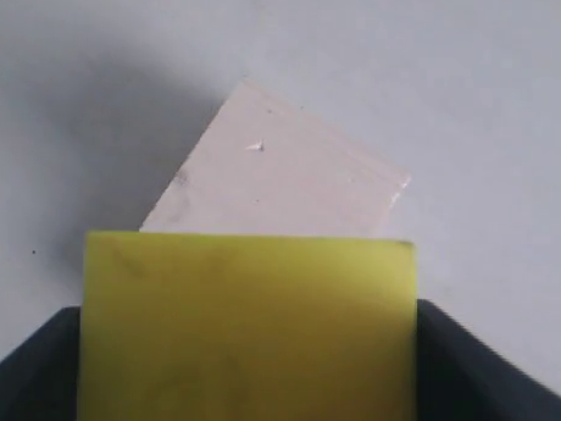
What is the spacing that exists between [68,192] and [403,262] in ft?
0.857

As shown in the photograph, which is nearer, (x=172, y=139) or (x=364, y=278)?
(x=364, y=278)

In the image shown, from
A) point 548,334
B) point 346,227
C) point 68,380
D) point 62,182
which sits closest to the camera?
point 68,380

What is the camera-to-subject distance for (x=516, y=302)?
0.309 meters

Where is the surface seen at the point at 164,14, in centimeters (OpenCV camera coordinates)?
(-6.6, -11.2, 33.6)

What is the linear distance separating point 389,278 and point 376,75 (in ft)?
0.765

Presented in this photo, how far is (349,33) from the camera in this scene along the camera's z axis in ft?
1.077

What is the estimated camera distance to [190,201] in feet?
0.793

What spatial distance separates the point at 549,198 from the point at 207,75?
18.8cm

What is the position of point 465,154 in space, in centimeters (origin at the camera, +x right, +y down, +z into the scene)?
(9.5, -2.9, 31.8)

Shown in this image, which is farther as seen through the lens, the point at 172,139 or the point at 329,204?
the point at 172,139

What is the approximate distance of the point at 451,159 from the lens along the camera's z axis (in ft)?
1.043

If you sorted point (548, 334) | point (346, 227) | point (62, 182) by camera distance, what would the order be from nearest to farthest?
point (346, 227)
point (548, 334)
point (62, 182)

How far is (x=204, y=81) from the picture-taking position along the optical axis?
33.0cm

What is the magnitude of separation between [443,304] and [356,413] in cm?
21.5

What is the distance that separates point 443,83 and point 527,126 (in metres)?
0.047

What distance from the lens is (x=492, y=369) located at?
9.5cm

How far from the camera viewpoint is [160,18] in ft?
1.101

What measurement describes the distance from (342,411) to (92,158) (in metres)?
0.260

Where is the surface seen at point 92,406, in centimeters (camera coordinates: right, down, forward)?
(-3.3, 3.4, 10.4)

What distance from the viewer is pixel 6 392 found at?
82 mm

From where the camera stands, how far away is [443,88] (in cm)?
32.2

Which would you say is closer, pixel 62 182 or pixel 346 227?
pixel 346 227
